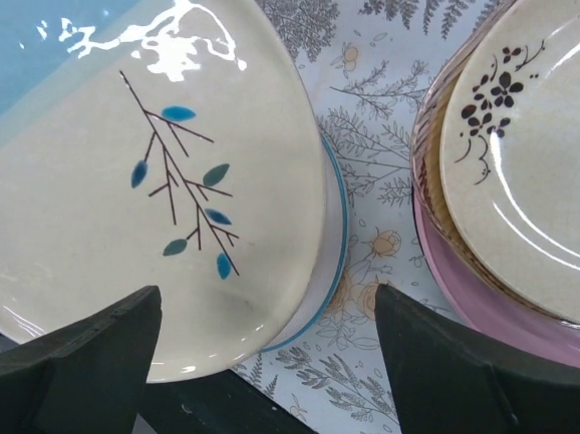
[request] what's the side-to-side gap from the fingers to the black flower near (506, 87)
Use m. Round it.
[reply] 0.11 m right.
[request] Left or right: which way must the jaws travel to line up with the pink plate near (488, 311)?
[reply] Right.
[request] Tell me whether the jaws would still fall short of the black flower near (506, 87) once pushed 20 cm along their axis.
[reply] No.
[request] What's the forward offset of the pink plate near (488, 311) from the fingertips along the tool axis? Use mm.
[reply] 17 mm.
